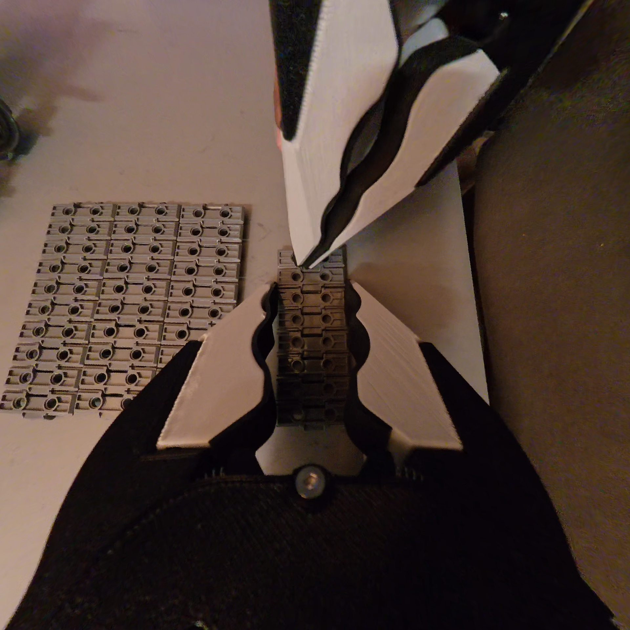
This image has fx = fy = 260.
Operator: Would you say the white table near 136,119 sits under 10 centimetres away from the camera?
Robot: Nope
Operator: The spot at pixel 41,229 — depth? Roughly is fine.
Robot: Roughly 16 centimetres
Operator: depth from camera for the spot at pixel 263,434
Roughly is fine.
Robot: Roughly 7 centimetres
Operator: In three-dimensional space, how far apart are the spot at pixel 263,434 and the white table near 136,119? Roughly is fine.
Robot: Roughly 23 centimetres
